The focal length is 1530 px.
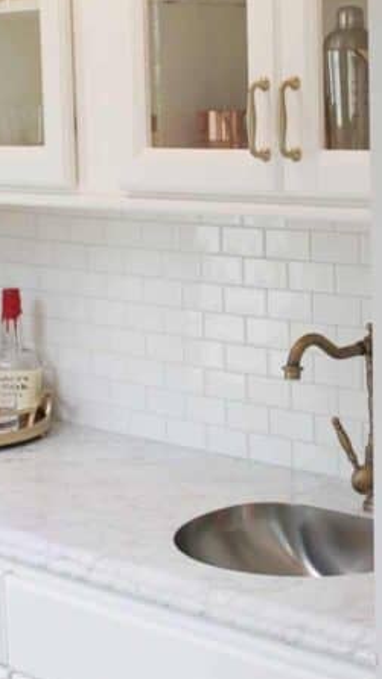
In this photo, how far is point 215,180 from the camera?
2275 millimetres

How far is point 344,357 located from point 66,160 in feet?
1.90

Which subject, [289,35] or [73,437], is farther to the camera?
[73,437]

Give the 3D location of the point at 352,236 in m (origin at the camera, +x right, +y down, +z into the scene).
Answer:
(0.27, -0.17, 2.53)

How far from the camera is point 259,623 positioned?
1944mm

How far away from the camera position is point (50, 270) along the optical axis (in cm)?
312

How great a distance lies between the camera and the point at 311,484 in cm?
259

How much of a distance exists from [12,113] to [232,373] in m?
0.61

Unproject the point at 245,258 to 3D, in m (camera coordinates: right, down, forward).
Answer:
(0.10, -0.14, 2.71)

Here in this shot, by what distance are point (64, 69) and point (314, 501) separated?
817 millimetres

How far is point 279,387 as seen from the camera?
2689 millimetres

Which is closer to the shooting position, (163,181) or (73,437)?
(163,181)

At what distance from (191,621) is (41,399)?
40.6 inches

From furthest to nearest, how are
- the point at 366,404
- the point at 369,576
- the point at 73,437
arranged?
1. the point at 73,437
2. the point at 366,404
3. the point at 369,576

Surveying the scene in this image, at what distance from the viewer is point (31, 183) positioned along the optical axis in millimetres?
2625

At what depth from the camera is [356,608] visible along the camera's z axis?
192 cm

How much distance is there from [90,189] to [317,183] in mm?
517

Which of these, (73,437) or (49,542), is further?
(73,437)

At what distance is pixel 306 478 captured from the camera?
8.62 feet

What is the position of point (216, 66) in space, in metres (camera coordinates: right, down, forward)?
(0.04, -0.40, 2.25)

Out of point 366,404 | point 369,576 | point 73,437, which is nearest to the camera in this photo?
point 369,576

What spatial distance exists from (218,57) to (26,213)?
3.27 ft

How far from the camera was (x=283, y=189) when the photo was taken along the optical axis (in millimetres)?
2186
